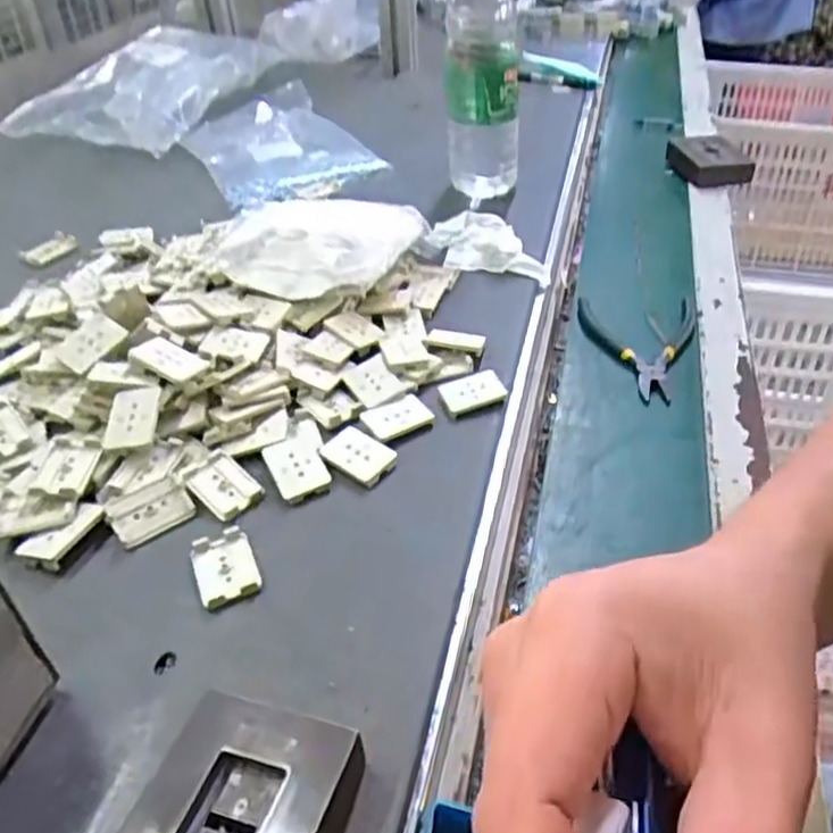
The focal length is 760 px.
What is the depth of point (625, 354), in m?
0.567
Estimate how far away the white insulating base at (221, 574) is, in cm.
37.1
